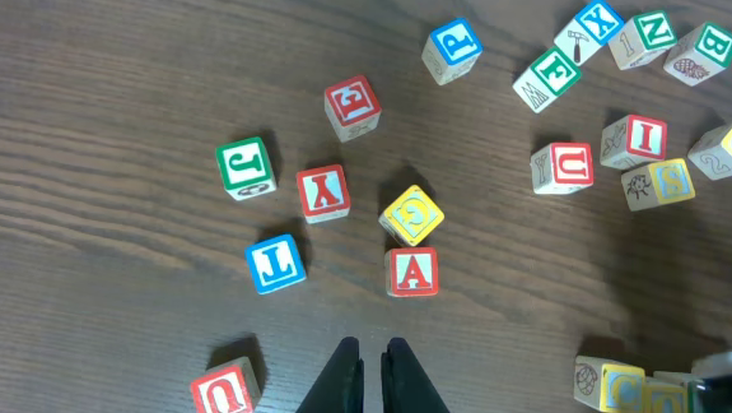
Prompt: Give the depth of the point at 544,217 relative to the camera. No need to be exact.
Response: around 308 mm

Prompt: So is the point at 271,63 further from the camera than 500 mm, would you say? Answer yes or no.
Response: no

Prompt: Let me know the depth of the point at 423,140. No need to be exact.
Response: around 311 mm

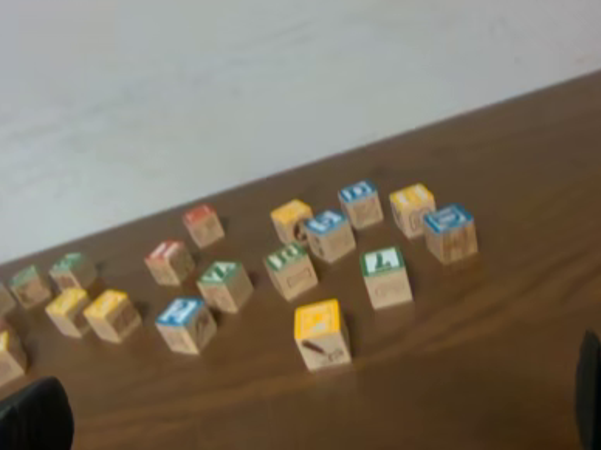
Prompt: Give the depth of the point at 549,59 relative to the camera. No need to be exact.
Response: around 599 mm

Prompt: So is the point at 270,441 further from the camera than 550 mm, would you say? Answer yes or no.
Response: no

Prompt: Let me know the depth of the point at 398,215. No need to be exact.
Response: around 436 mm

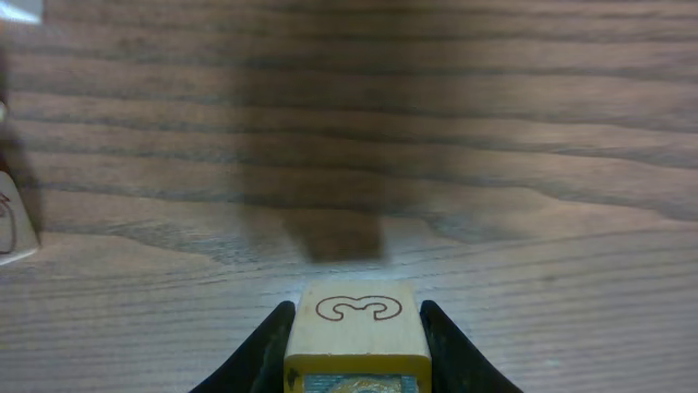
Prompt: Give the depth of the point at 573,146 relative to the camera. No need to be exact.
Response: around 132 mm

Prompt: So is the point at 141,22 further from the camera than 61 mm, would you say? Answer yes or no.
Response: yes

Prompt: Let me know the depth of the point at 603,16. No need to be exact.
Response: around 126 mm

